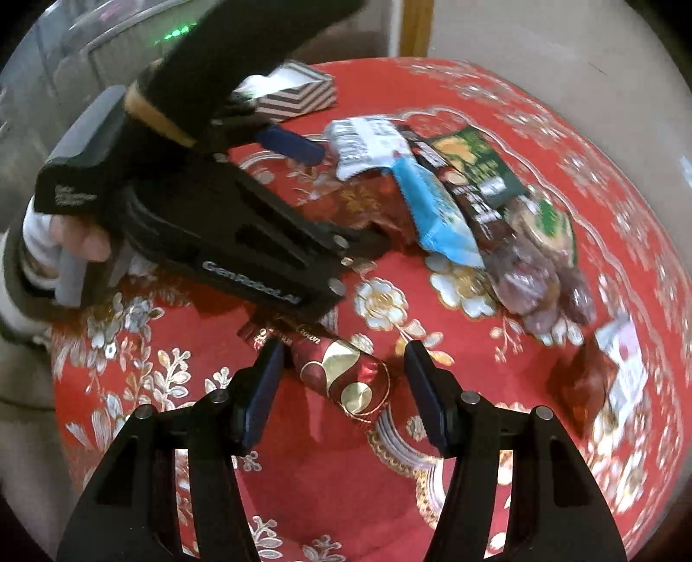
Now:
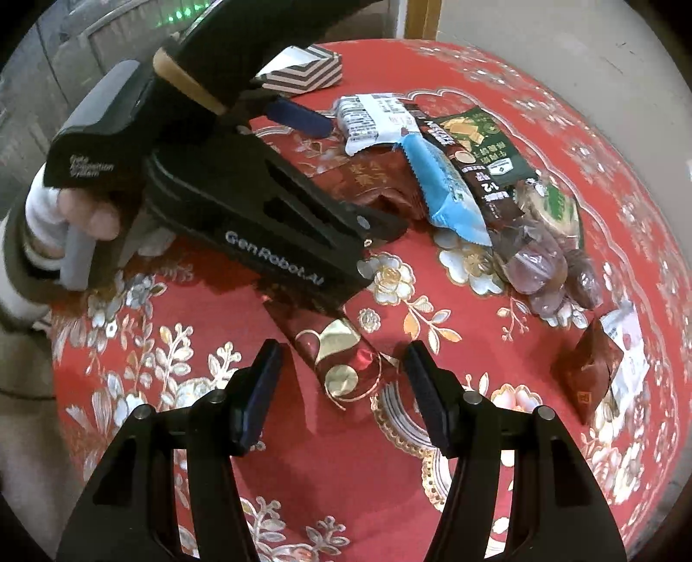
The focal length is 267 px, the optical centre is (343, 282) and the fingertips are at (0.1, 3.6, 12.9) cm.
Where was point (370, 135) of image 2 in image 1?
[362, 160]
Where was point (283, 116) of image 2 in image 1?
[271, 142]
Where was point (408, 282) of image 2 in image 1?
[400, 307]
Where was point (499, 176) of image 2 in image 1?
[491, 196]
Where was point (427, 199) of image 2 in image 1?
[417, 223]
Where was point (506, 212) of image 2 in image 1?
[498, 232]
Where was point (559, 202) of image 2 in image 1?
[552, 218]
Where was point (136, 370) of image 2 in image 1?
[135, 392]
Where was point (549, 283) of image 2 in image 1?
[541, 302]
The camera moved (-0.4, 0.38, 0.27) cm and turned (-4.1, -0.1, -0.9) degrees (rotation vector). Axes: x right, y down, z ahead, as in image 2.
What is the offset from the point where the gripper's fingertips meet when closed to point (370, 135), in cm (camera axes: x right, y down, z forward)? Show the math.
Match in image 1: (362, 160)
Lens distortion: too large to triangulate
Estimated depth ≈ 16.4 cm
Right of the camera ≈ 1.9 cm
Down from the camera ≈ -10.2 cm
From the fingertips = (right, down, depth) - fingertips = (1.9, -10.2, 16.4) - (0.1, 3.6, 12.9) = (1.8, -13.8, 3.5) cm
Between the fingers? no
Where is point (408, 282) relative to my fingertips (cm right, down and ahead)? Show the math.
Match in image 1: (400, 307)
Lens distortion: small
Without the rotation = (400, 307) rotated by (4.1, 0.1, 0.9) degrees = (400, 289)
Shift in x = 400 - 408 = -8 px, too small to triangulate
Estimated depth ≈ 14.1 cm
Right of the camera ≈ 3.6 cm
Down from the camera ≈ 0.0 cm
From the fingertips = (right, down, depth) - fingertips = (3.6, 0.0, 14.1) - (0.1, 3.6, 12.9) = (3.5, -3.6, 1.2) cm
Between the fingers? no
